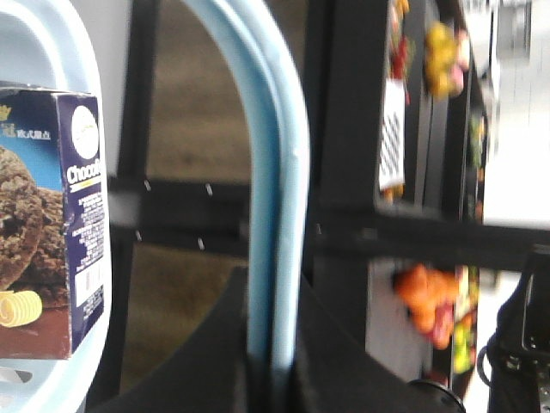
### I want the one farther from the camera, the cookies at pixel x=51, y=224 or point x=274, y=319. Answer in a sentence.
Of the cookies at pixel x=51, y=224 and point x=274, y=319, the more remote from the camera is the cookies at pixel x=51, y=224.

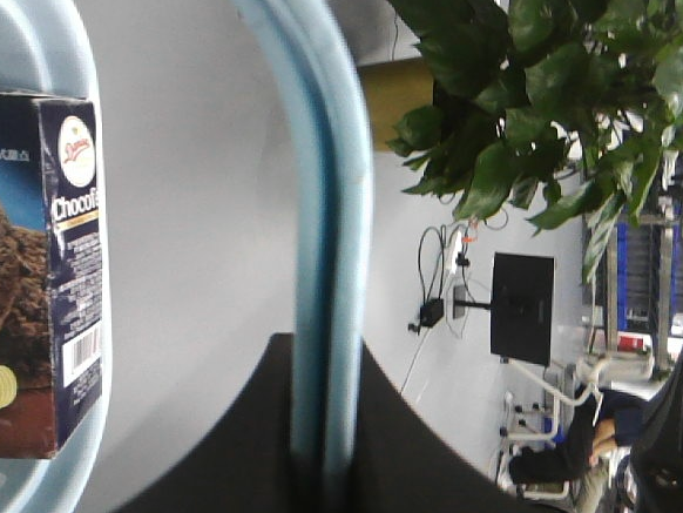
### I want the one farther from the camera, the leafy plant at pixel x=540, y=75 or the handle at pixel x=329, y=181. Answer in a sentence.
Of the leafy plant at pixel x=540, y=75 and the handle at pixel x=329, y=181, the more remote from the camera is the leafy plant.

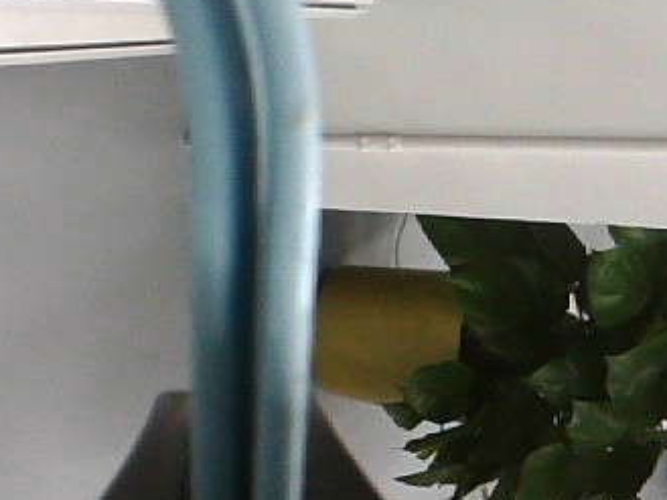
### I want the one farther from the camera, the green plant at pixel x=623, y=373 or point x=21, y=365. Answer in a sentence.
Of the green plant at pixel x=623, y=373 and point x=21, y=365, the more remote from the camera is the green plant at pixel x=623, y=373.

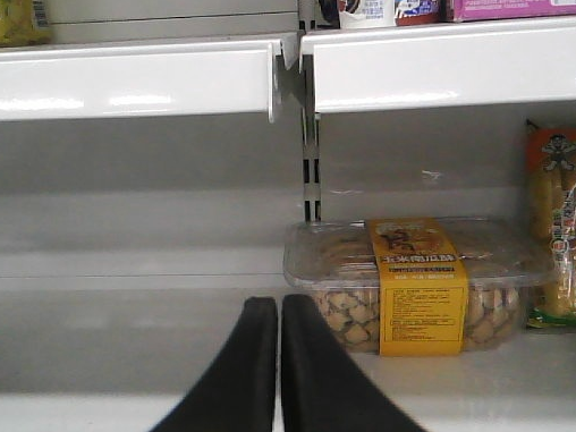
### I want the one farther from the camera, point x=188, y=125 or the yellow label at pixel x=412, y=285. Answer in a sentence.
Of point x=188, y=125 and the yellow label at pixel x=412, y=285, the more remote from the camera is point x=188, y=125.

